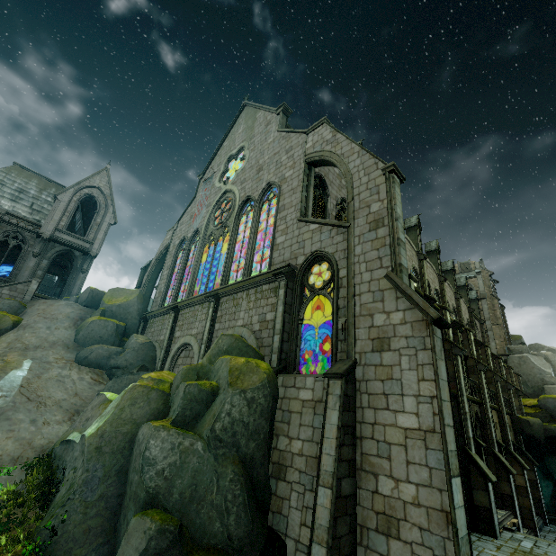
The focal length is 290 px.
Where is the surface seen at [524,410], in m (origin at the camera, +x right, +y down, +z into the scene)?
(28.10, 15.11, 32.53)

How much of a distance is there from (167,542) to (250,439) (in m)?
2.86

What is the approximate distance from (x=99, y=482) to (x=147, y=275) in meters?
22.0

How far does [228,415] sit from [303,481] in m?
3.03

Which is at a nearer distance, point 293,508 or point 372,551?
point 372,551

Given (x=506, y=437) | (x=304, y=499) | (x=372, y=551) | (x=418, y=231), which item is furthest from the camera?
(x=418, y=231)

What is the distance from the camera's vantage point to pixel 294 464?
913 cm

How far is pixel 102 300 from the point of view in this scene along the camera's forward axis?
76.3 feet

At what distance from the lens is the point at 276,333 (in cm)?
1221

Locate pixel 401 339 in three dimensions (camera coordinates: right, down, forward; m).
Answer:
(3.84, 1.90, 8.87)

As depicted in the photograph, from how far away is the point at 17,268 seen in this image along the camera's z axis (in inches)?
966

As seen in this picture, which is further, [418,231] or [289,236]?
[418,231]

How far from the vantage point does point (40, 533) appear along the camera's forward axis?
824cm

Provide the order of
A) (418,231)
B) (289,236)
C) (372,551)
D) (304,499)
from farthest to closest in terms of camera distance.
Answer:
(418,231), (289,236), (304,499), (372,551)

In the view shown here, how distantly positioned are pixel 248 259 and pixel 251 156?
9.76m

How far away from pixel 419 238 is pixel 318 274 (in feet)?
65.4

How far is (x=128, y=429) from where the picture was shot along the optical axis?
32.7ft

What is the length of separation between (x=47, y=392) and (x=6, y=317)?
8.66 m

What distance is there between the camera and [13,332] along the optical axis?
17921 mm

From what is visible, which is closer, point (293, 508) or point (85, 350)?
point (293, 508)

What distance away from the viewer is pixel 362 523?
7.82m

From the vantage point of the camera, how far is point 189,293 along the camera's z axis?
20.9 metres

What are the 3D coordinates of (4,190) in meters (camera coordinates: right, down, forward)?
(-24.05, -7.73, 25.59)
